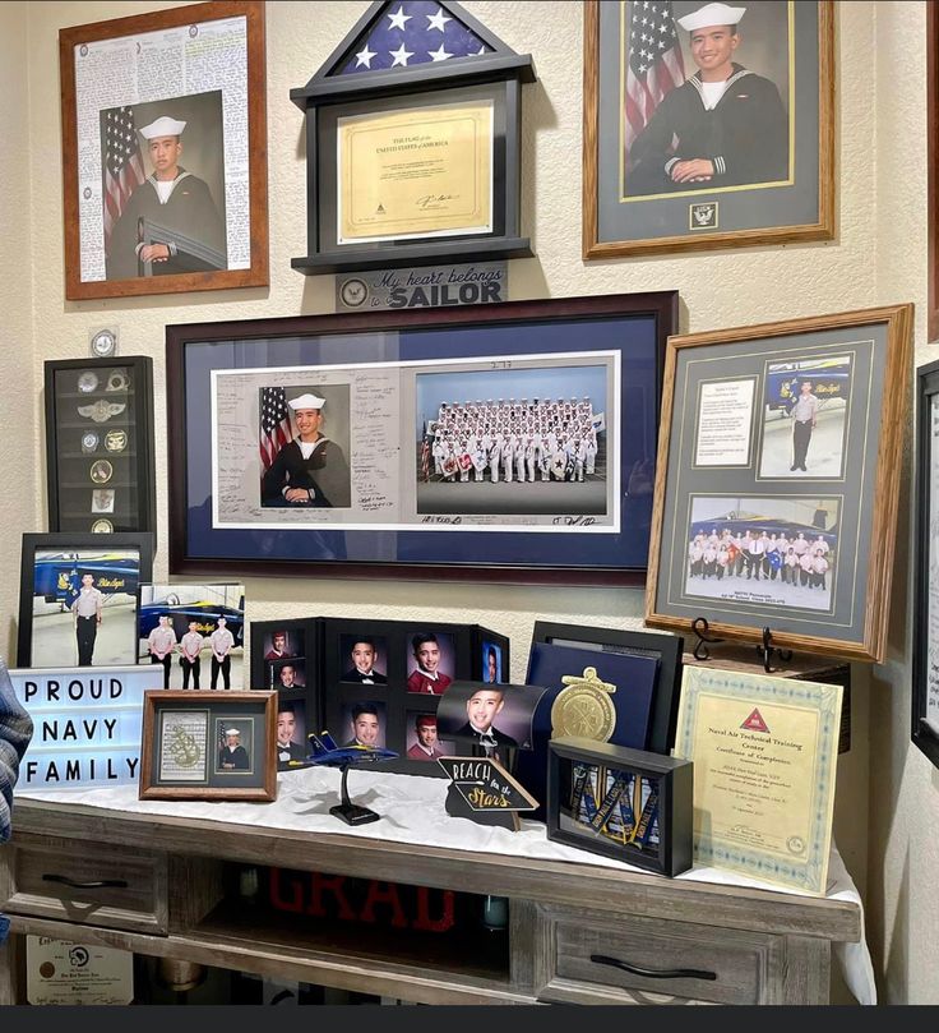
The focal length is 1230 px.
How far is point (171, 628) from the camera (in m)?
1.913
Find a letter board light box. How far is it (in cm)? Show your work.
Pixel: (82, 725)
Endpoints: (22, 792), (147, 665)
Span in pixels = √((147 − 22)² + (792 − 665)²) = 178 px
Actual span ≈ 25.9 cm
Depth = focal length × actual span ÷ span in pixels = 1230 × 25.9 ÷ 178 = 179.0 cm
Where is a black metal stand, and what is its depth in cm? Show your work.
Pixel: (351, 807)
Endpoints: (342, 769), (361, 824)
Span in pixels = √((361 − 342)² + (824 − 769)²) = 58 px
Actual span ≈ 7.9 cm
Depth = focal length × actual span ÷ span in pixels = 1230 × 7.9 ÷ 58 = 167.5 cm
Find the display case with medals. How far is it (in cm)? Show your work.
Pixel: (100, 444)
Endpoints: (98, 358), (101, 533)
Span in pixels = √((101 − 98)² + (533 − 358)²) = 175 px
Actual span ≈ 28.9 cm
Depth = focal length × actual span ÷ span in pixels = 1230 × 28.9 ÷ 175 = 203.1 cm
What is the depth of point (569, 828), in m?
1.586
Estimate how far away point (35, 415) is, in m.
2.075
